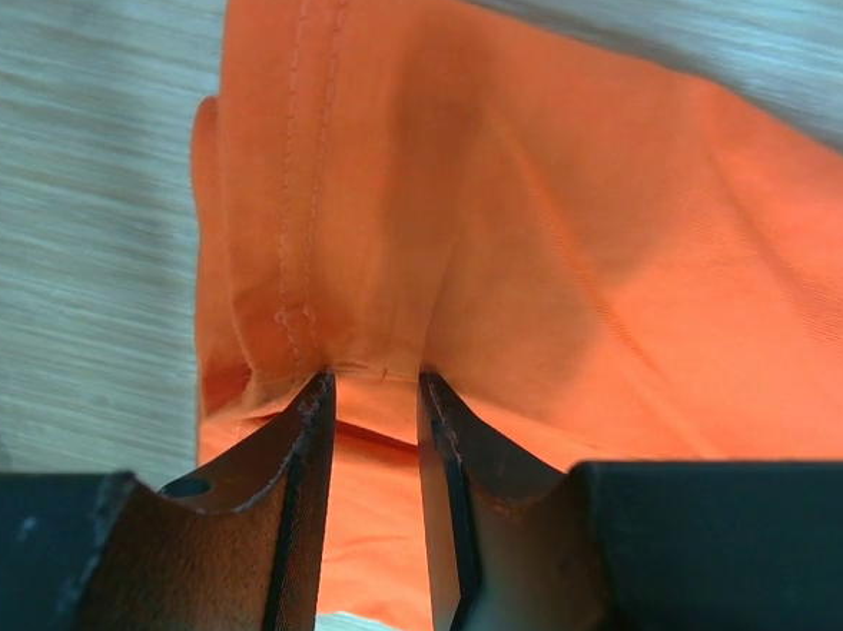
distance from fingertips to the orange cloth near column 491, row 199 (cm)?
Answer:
5.9 centimetres.
